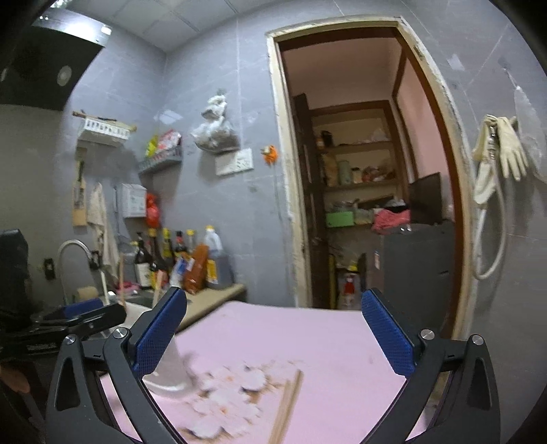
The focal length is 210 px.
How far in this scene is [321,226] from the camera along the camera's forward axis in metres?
1.543

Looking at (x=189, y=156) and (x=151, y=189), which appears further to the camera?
(x=151, y=189)

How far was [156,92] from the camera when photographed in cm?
98.3

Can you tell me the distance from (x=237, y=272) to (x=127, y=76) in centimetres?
126.6

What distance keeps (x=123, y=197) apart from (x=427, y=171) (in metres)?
1.895

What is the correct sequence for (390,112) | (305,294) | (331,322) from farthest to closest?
1. (390,112)
2. (305,294)
3. (331,322)

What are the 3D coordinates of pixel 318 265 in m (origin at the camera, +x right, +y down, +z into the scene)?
(0.317, 0.253, 1.368)

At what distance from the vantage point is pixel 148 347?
2.55 inches

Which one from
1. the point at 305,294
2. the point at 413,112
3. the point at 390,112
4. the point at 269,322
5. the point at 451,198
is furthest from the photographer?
the point at 390,112

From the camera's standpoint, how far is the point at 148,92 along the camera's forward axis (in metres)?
0.930

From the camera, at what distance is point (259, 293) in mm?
825

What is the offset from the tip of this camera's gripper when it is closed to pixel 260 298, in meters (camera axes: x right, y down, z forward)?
(-0.044, 0.250, 0.696)

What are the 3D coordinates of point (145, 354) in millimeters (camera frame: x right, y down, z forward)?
(-51, 51, 62)

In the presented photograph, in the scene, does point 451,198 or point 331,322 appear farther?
point 451,198

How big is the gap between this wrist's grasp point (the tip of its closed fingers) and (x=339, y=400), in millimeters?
225

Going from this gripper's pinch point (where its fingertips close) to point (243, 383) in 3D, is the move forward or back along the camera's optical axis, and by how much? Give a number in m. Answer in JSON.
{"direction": "forward", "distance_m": 0.131}

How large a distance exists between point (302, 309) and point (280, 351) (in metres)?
0.182

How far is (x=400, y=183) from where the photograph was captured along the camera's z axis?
165.2 centimetres

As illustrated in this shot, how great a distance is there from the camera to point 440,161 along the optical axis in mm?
914

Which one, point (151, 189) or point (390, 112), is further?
point (390, 112)

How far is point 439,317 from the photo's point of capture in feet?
2.773

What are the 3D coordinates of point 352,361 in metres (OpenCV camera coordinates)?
(0.137, 0.223, 0.281)

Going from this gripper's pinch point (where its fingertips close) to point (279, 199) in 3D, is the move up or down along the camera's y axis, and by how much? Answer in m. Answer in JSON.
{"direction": "up", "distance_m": 0.144}

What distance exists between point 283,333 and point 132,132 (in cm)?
103.6

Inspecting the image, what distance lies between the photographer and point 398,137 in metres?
1.575

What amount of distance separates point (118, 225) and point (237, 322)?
75.6cm

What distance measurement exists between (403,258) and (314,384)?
0.927 metres
